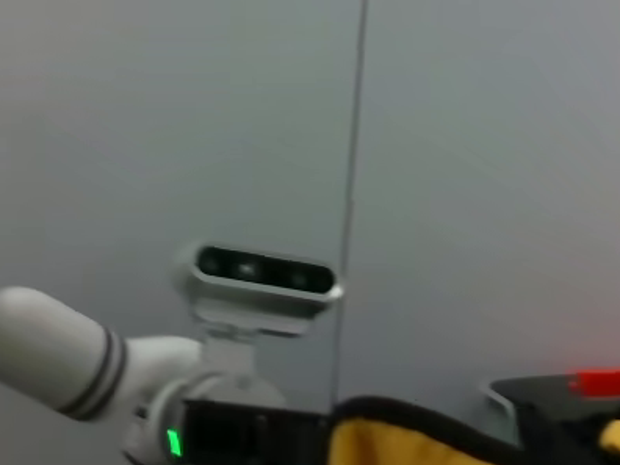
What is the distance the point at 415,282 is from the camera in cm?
83.8

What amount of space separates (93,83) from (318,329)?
280mm

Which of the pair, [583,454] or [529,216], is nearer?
[583,454]

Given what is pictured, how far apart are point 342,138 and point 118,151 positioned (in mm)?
187

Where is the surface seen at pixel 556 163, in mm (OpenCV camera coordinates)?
(222, -62, 848)

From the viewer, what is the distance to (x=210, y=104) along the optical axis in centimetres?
77.9

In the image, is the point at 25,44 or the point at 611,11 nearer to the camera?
the point at 25,44

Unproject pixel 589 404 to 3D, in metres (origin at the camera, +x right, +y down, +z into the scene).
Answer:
(0.238, 0.146, 0.818)

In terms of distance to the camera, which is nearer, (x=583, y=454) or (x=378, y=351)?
(x=583, y=454)

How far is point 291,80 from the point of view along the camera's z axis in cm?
79.0

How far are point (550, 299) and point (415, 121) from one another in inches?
8.19

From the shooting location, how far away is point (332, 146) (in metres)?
0.806

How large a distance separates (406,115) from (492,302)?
0.616ft

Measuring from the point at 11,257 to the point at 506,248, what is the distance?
0.422 m

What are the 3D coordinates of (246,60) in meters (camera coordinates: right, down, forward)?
(-0.053, -0.143, 0.780)

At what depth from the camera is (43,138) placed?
755 millimetres

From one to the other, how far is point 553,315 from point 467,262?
3.86 inches

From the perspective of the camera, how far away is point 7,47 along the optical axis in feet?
2.424

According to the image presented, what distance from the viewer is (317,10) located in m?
0.786

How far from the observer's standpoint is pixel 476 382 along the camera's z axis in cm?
86.1

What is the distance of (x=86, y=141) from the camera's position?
762mm
